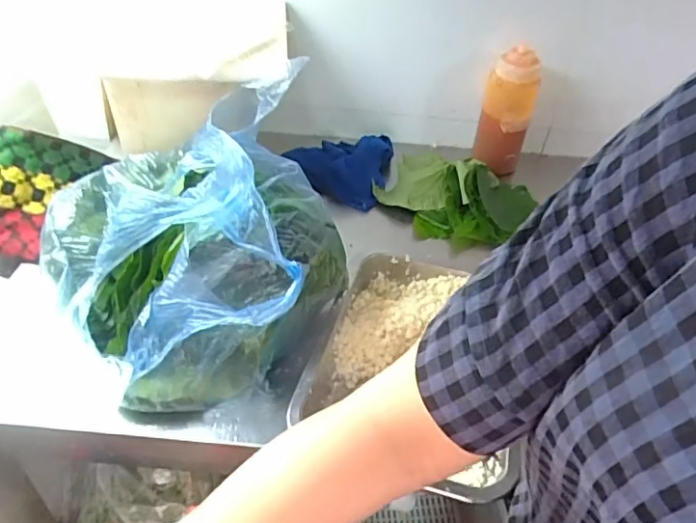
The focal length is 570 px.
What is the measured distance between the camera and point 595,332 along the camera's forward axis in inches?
9.57

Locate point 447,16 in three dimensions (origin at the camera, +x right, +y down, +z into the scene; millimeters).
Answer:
(136, -333, 782)

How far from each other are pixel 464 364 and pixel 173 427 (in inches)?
13.17

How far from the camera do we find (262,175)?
533 mm

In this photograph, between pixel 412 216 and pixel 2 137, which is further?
pixel 412 216

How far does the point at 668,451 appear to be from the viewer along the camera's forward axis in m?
0.20

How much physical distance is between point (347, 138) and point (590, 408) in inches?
28.41

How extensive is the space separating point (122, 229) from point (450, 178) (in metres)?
0.43

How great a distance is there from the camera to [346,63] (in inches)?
32.14

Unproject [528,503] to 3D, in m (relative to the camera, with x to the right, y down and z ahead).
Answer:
(0.120, 0.161, 0.383)

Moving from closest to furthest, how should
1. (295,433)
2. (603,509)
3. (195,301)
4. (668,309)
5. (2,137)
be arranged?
(668,309)
(603,509)
(295,433)
(195,301)
(2,137)

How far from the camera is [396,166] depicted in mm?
787

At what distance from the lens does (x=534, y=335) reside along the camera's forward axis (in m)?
0.26

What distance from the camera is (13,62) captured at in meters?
0.73

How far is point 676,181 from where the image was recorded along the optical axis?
0.22 meters

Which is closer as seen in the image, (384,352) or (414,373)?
(414,373)

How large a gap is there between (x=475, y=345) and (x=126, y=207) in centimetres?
31.7

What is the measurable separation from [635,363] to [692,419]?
0.093 feet

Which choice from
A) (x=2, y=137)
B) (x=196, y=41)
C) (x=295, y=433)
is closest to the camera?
(x=295, y=433)

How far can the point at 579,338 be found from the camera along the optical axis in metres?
0.25

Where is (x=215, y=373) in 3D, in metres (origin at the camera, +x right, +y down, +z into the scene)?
(-0.114, 0.097, 0.496)

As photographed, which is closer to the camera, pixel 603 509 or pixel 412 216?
pixel 603 509

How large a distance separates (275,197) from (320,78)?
0.36 meters
